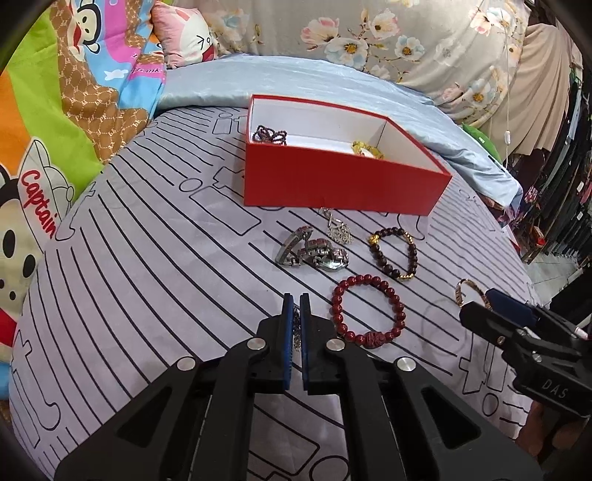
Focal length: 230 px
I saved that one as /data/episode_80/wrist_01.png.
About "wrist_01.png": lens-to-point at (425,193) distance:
22.6 cm
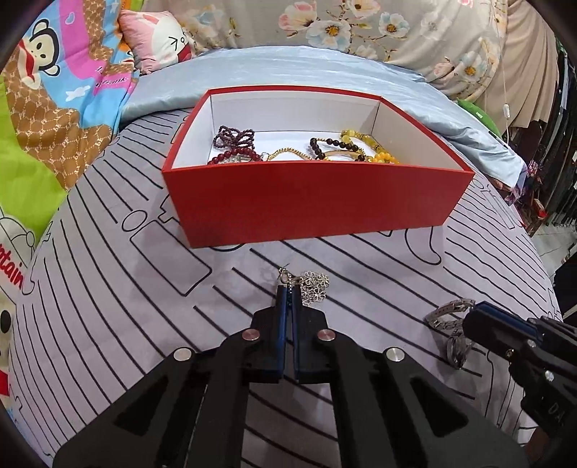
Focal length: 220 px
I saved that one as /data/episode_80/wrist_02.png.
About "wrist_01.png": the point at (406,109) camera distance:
62.5 cm
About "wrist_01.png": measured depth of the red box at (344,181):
20.3 cm
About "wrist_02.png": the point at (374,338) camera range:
11.7 cm
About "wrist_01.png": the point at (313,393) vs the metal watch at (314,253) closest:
the point at (313,393)
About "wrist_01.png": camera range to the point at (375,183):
20.8 cm
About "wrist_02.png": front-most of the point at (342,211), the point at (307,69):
the point at (342,211)
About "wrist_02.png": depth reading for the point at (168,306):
11.9 cm
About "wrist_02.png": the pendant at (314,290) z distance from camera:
13.6 cm
